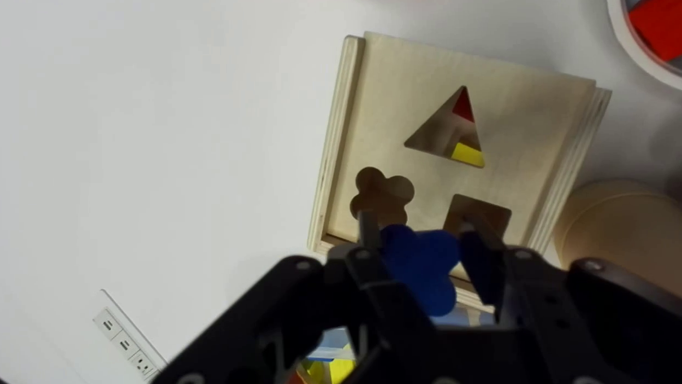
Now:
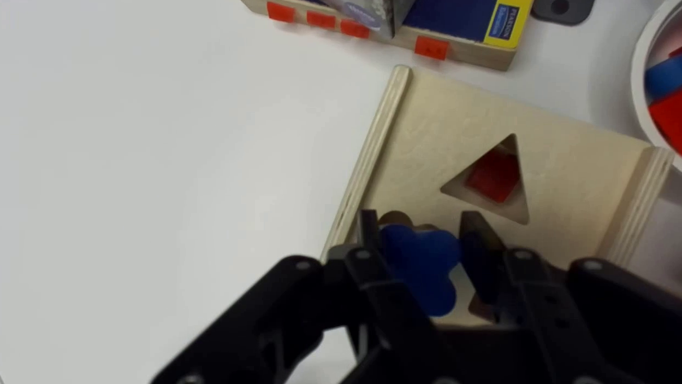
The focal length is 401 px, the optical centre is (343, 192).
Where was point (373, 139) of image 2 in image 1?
[337, 109]
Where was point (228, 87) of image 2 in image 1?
[220, 43]
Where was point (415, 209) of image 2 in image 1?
[385, 164]
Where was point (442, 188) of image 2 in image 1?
[405, 143]
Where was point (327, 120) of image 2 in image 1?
[317, 62]
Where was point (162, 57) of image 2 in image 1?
[155, 22]
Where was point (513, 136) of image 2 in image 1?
[463, 88]
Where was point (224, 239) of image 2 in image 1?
[248, 183]
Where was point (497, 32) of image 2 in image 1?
out of view
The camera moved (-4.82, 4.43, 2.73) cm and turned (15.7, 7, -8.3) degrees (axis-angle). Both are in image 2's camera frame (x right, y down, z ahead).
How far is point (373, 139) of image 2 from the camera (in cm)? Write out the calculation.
Match in image 1: (337, 109)
Lens distortion: small
Without the rotation = (337, 109) rotated by (-15.7, -7, 8.3) degrees = (292, 216)
Disparity in x = 292 − 373 = -81 px
Pixels from centre = 292 − 343 = -51 px
Depth = (focal length × move right − pixels from centre × move ahead) ÷ disparity = (401 × (-4.82) − (-51) × 2.73) ÷ (-81) = (-1932.82 − (-139.23)) ÷ (-81) = -1793.59 ÷ (-81) = 22.1 cm
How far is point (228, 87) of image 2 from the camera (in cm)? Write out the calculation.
Match in image 1: (220, 43)
Lens distortion: small
Without the rotation = (220, 43) rotated by (-15.7, -7, 8.3) degrees = (189, 136)
Disparity in y = 136 − 87 = 49 px
Pixels from centre = 136 − 192 = -56 px
Depth = (focal length × move down − pixels from centre × move ahead) ÷ disparity = (401 × 4.43 − (-56) × 2.73) ÷ 49 = (1776.43 − (-152.88)) ÷ 49 = 1929.31 ÷ 49 = 39.4 cm
